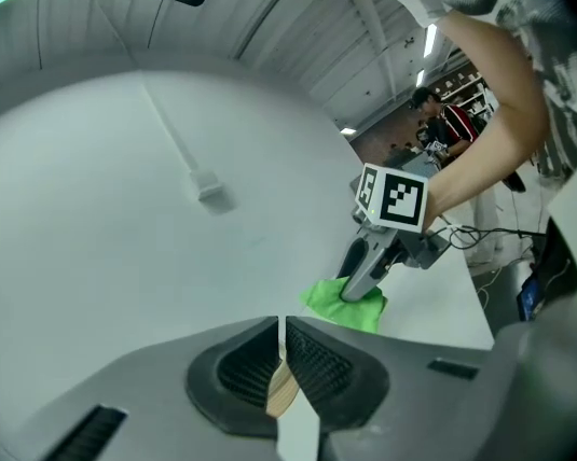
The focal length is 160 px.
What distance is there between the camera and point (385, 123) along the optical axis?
14.211 feet

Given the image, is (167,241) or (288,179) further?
(288,179)

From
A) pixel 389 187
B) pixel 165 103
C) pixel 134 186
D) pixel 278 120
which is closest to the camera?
pixel 389 187

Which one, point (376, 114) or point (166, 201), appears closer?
point (166, 201)

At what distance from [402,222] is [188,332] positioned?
50.2 cm

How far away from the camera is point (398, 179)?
6.19 inches

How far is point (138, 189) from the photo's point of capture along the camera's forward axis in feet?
1.200

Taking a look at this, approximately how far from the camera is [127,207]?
33.4 cm

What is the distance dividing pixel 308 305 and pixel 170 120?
810 mm

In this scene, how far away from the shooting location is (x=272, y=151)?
82.1 centimetres

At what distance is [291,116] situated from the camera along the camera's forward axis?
116.3cm

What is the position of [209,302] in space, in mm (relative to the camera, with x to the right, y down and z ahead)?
(-218, 200, 400)

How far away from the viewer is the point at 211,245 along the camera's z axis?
46.4cm

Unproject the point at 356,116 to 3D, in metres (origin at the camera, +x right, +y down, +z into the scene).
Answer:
(1.994, -3.290, 4.018)

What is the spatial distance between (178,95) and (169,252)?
77.3cm

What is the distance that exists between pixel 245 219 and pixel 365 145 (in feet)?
18.412

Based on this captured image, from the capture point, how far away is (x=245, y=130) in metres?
0.749

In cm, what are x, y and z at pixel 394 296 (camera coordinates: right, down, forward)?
(29.1, 17.9, 38.7)

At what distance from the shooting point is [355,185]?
1293 mm

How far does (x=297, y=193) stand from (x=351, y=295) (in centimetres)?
66.1

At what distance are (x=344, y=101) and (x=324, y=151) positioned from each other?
3.097 m

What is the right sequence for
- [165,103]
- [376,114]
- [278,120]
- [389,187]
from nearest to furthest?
[389,187] < [165,103] < [278,120] < [376,114]

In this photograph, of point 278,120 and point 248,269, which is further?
point 278,120
